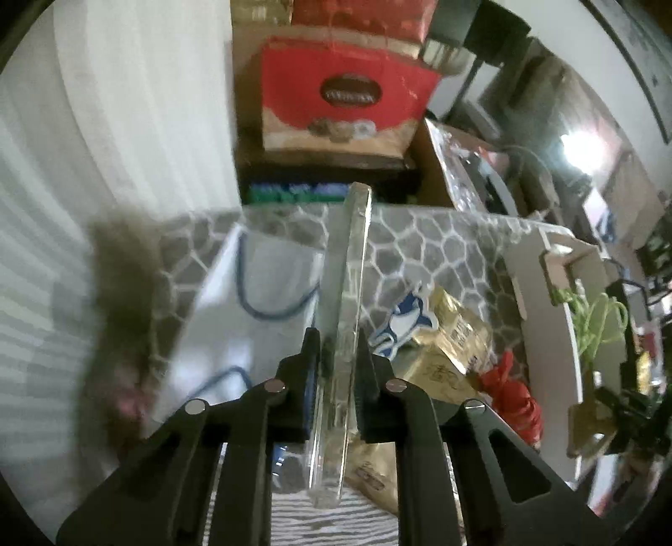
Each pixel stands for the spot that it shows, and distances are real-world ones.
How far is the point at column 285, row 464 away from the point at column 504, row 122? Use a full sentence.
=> Measured point to point, the point at column 285, row 464 and the point at column 504, row 122 are 110.3 cm apart.
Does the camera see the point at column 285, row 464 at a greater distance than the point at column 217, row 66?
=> no
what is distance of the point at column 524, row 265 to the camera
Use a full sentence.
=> Looking through the camera, the point at column 524, row 265 is about 21.4 cm away.
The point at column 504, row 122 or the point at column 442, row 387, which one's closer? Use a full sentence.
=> The point at column 442, row 387 and the point at column 504, row 122 differ in depth, and the closer of them is the point at column 442, row 387.
